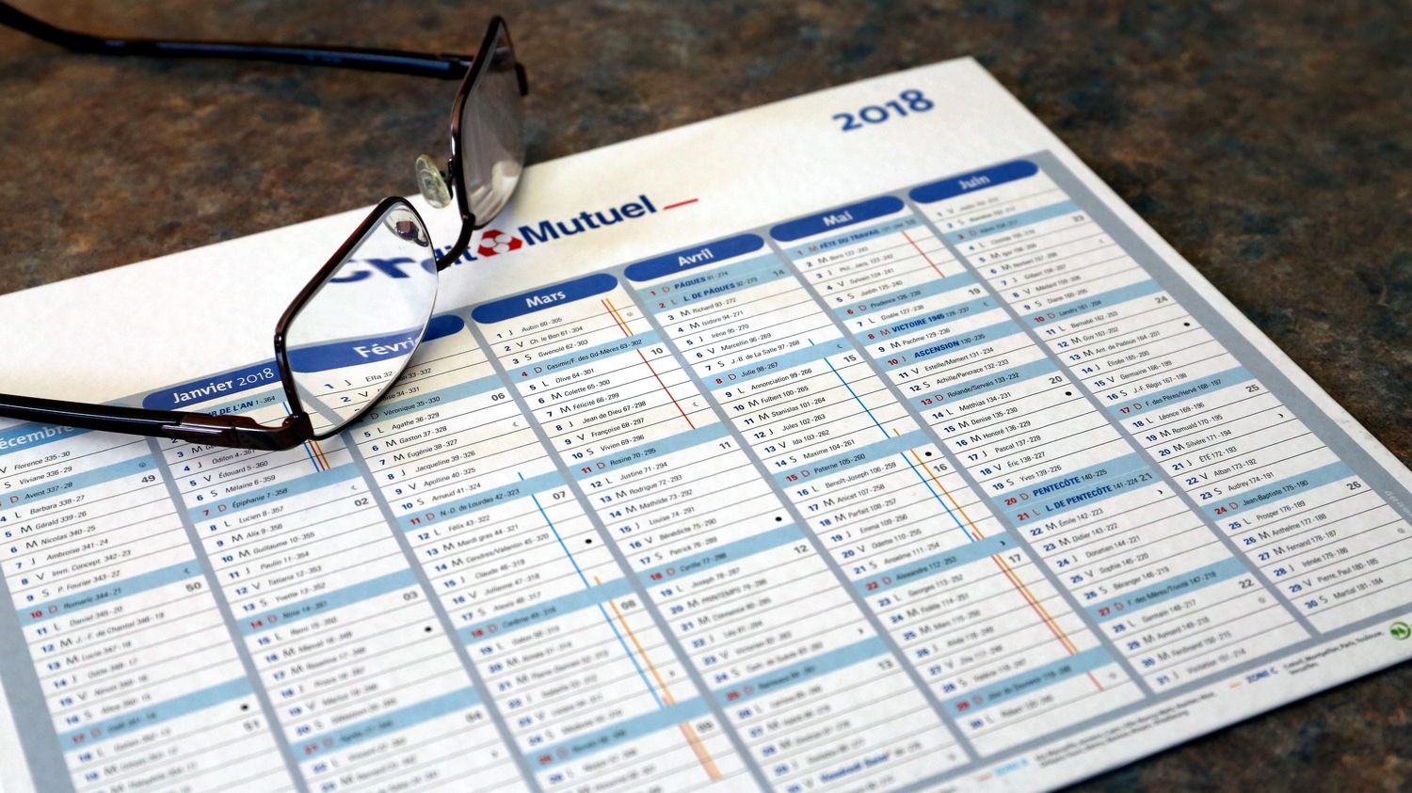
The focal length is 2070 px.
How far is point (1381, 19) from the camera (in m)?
0.526
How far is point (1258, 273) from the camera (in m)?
0.451
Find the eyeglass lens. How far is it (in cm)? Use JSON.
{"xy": [361, 321], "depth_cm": 40.5}
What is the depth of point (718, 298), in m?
0.434
